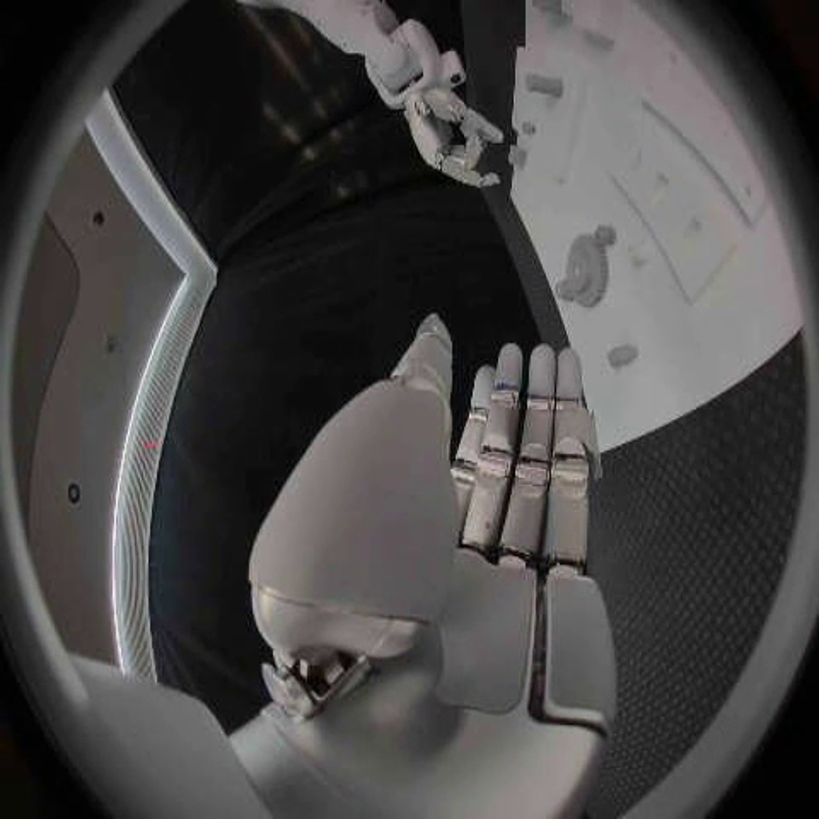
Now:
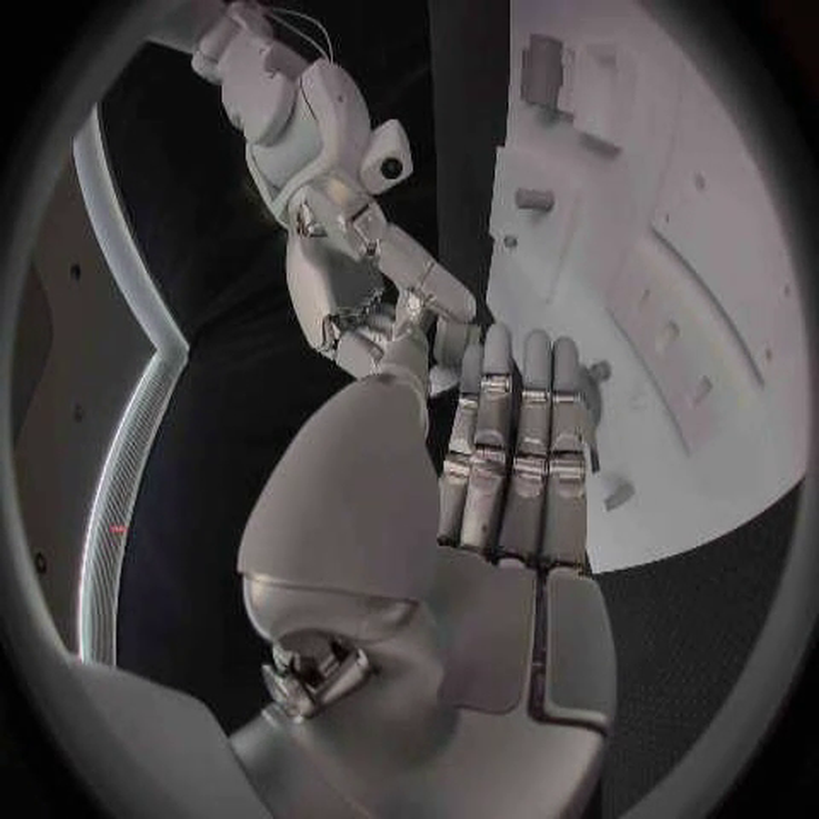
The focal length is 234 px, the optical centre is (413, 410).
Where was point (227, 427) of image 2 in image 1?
[258, 335]
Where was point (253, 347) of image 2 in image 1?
[282, 260]
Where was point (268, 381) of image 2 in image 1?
[298, 289]
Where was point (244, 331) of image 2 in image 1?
[272, 247]
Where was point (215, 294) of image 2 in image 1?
[242, 215]
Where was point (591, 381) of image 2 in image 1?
[598, 247]
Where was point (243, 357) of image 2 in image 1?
[272, 270]
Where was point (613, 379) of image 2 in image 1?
[617, 242]
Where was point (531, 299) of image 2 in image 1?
[549, 182]
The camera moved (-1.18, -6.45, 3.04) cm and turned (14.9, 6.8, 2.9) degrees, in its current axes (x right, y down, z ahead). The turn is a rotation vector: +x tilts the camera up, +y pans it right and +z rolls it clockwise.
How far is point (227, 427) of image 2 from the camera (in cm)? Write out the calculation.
Match in image 1: (258, 335)
Lens distortion: too large to triangulate
Depth ≈ 85.0 cm
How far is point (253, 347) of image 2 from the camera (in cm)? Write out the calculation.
Match in image 1: (282, 260)
Lens distortion: too large to triangulate
Depth ≈ 107.7 cm
